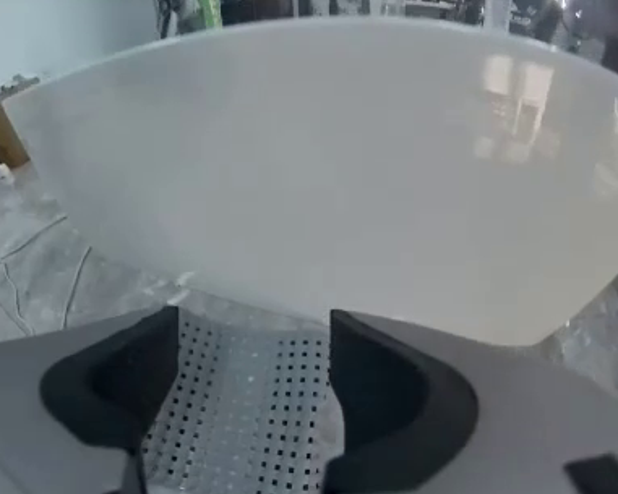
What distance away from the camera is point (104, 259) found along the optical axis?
640 mm

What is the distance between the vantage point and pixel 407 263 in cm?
35.5

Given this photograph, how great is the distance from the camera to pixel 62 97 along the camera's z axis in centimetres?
21.8

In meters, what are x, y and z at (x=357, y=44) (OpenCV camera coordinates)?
(0.049, -0.163, 0.161)

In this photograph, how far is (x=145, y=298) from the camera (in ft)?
1.904

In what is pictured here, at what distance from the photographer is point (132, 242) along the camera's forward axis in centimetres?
50.6

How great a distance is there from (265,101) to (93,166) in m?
0.378

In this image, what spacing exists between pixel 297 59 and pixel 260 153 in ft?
0.371

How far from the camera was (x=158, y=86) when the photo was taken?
0.673 feet

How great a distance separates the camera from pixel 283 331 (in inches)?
21.76

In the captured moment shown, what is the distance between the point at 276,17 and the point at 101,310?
10.054 feet

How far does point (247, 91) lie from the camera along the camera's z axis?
204mm

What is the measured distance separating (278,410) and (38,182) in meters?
1.810

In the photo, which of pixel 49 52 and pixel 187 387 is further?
pixel 49 52

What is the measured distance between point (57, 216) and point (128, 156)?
96.0 centimetres

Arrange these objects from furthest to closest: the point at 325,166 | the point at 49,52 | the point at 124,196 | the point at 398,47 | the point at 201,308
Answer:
the point at 49,52
the point at 201,308
the point at 124,196
the point at 325,166
the point at 398,47

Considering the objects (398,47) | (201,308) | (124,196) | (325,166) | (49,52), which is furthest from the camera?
(49,52)

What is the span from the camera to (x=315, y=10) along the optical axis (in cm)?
170.0

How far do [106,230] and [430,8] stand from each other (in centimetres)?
325.1

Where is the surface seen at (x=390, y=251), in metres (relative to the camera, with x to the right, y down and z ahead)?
(0.112, 0.009, 0.345)

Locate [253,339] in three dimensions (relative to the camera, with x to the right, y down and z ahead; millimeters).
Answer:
(-115, 208, 535)

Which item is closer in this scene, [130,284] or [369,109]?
[369,109]
